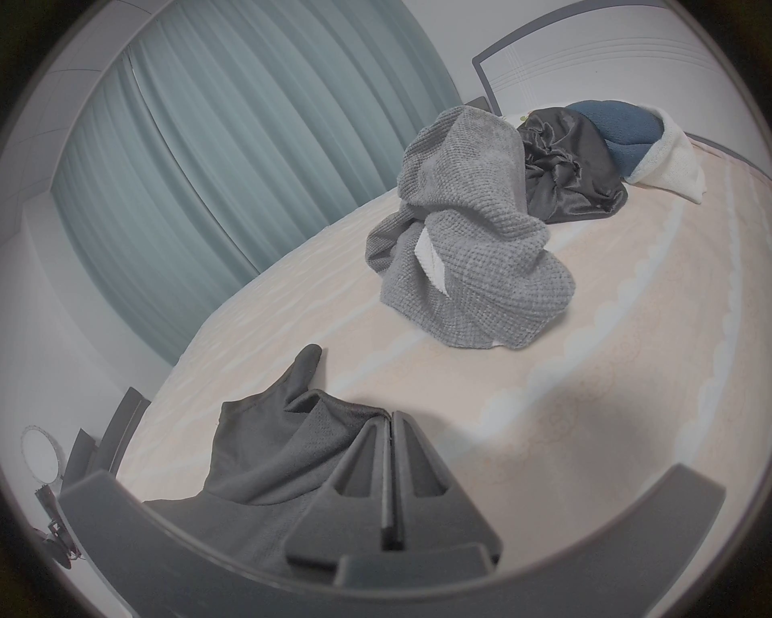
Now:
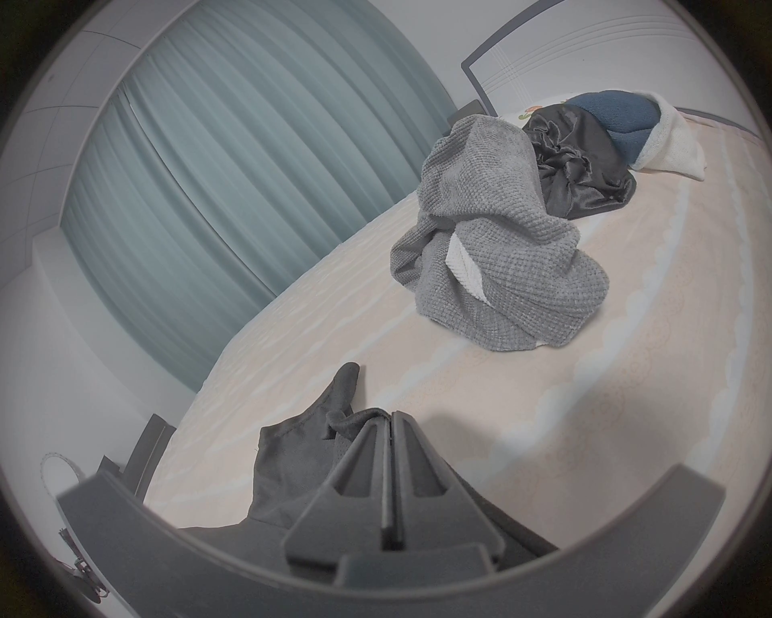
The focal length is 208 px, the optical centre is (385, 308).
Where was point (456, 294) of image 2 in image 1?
[420, 285]
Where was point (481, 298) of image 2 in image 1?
[443, 291]
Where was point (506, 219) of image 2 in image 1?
[473, 212]
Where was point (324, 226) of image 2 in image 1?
[314, 208]
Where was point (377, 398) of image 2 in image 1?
[334, 382]
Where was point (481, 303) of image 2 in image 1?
[444, 296]
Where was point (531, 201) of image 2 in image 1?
[501, 196]
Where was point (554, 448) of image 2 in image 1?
[495, 453]
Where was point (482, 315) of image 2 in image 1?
[444, 309]
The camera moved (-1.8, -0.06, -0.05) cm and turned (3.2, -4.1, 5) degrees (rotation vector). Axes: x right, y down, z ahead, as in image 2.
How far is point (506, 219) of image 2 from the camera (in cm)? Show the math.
In image 1: (473, 212)
Lens distortion: too large to triangulate
Depth ≈ 10.7 cm
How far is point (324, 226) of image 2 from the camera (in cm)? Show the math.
In image 1: (314, 208)
Lens distortion: too large to triangulate
Depth ≈ 119.3 cm
